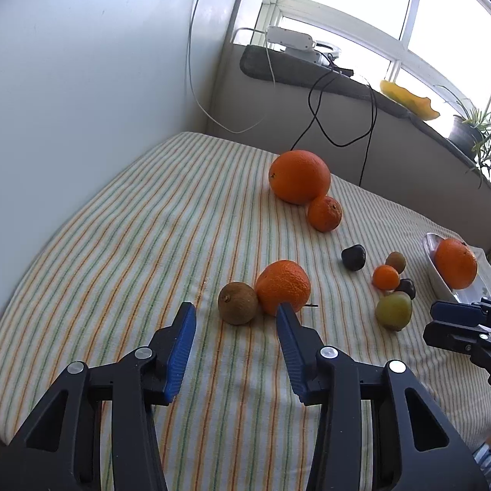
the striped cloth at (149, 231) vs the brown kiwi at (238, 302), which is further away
striped cloth

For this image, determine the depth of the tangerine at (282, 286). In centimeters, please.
15.1

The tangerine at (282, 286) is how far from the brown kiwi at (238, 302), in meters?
0.032

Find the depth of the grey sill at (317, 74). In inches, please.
15.7

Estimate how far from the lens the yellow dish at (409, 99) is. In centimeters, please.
38.2

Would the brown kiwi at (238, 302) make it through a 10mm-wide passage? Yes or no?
no

